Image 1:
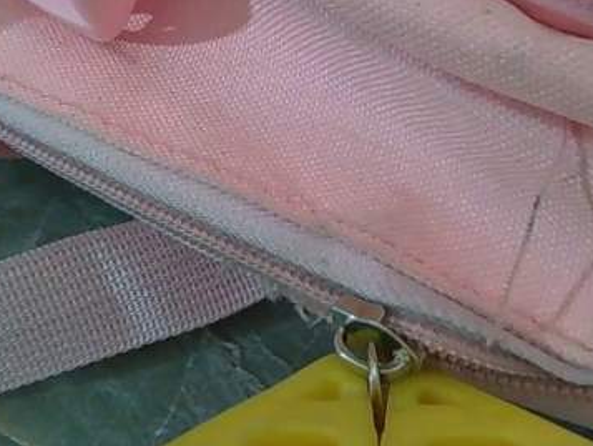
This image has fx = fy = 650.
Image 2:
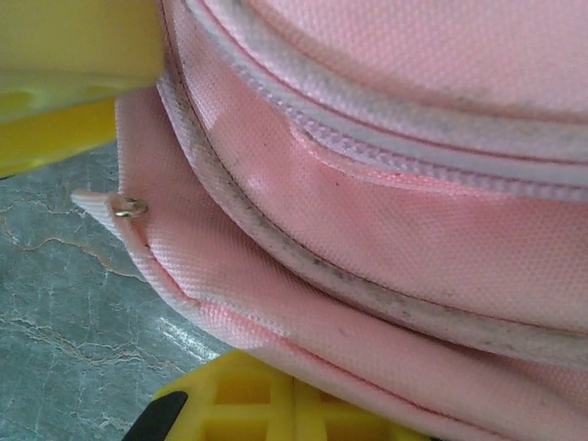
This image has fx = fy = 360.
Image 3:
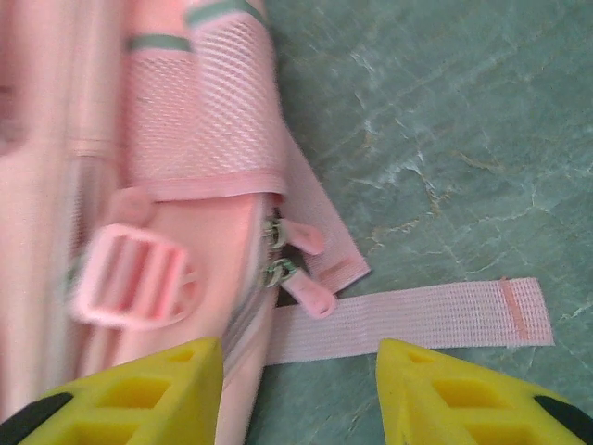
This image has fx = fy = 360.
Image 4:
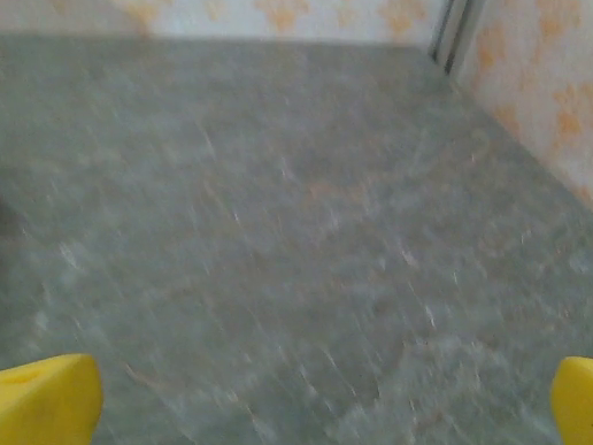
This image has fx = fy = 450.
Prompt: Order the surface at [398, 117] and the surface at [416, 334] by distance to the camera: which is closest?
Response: the surface at [416, 334]

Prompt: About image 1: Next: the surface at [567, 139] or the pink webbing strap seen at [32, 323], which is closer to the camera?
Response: the surface at [567, 139]

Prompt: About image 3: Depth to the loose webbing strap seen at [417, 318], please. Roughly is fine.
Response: ~15cm

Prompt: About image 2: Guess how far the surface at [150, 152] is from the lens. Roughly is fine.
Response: ~8cm

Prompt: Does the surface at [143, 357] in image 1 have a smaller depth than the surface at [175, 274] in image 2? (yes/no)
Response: no

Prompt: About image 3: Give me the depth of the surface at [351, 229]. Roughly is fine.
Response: ~18cm

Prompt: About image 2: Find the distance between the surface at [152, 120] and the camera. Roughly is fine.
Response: ~8cm

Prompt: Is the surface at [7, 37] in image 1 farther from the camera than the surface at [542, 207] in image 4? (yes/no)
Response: no

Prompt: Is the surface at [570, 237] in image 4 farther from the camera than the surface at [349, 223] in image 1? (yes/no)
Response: yes

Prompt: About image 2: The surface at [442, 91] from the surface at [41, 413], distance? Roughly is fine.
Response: ~21cm

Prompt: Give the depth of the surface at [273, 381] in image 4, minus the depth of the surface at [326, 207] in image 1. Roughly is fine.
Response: 12cm

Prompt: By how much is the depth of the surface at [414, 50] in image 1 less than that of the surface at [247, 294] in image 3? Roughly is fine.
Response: 8cm

